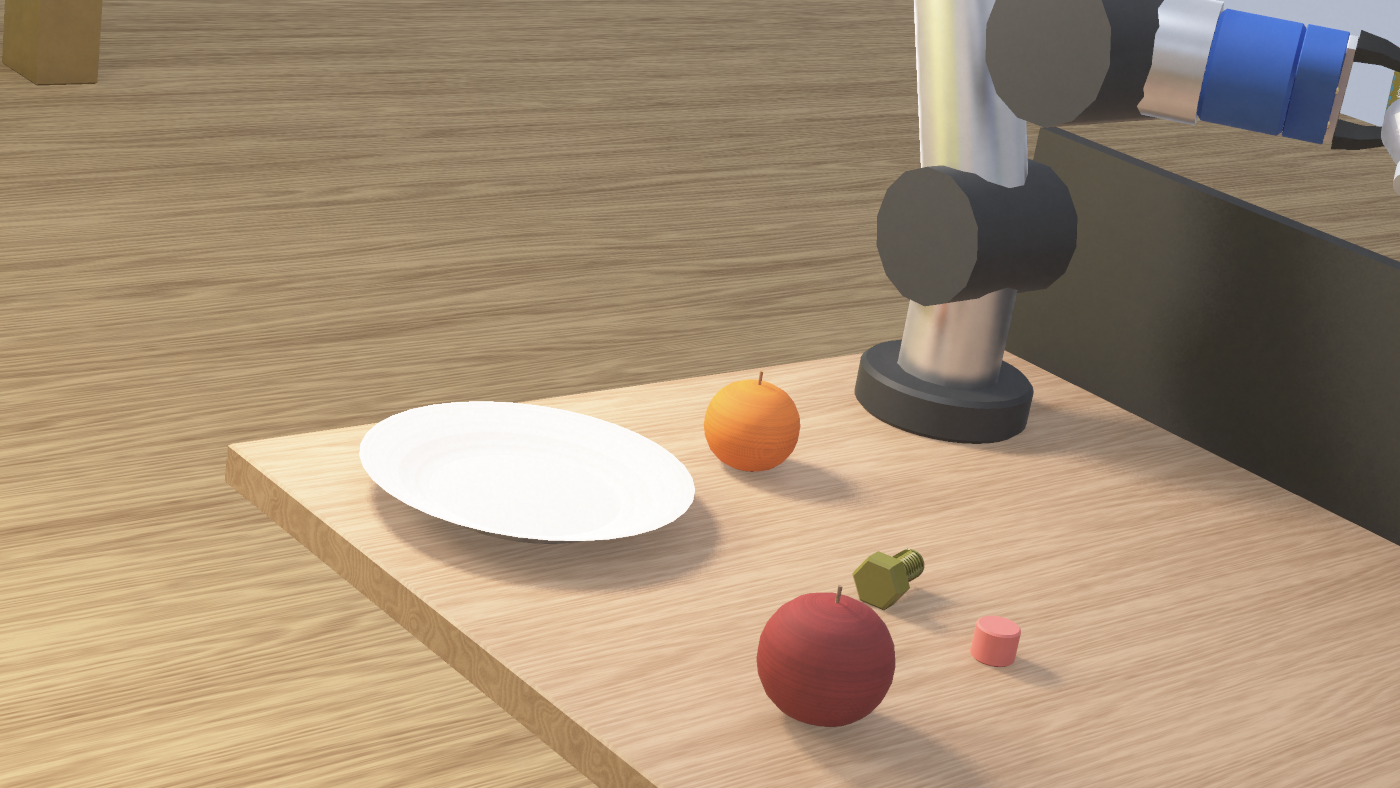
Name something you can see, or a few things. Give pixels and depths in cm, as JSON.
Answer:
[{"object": "cylinder", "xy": [995, 641], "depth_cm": 139.4}]

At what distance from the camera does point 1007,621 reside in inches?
55.61

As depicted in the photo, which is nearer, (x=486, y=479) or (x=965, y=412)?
(x=486, y=479)

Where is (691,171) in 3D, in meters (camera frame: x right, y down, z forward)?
(-0.018, -0.461, 4.730)

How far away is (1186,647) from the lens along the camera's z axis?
147.1 cm

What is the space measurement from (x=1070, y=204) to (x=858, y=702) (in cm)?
61.1

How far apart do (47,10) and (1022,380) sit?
321.0 cm

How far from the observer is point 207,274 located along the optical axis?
369.1 cm

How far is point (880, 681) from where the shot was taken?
1.270 meters

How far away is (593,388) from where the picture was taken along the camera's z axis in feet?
11.436

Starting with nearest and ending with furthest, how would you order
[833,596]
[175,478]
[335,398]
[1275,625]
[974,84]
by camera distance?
[833,596], [1275,625], [974,84], [175,478], [335,398]

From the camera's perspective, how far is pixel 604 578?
1.432 m

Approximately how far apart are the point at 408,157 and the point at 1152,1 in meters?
3.170

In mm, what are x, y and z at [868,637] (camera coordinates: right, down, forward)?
(94, 135, 1268)

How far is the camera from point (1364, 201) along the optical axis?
541.7 cm

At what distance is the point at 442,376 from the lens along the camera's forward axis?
3434 millimetres

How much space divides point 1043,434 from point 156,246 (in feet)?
7.608

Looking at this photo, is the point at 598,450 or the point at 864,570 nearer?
the point at 864,570
